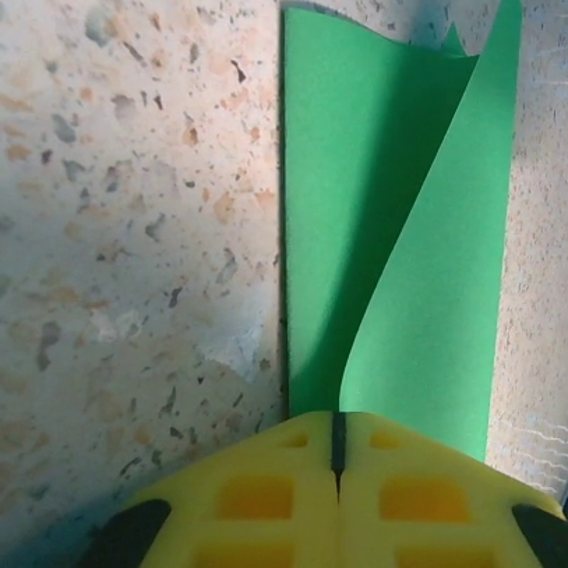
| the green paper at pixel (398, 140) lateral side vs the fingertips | right |
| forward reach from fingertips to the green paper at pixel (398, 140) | 38 mm |
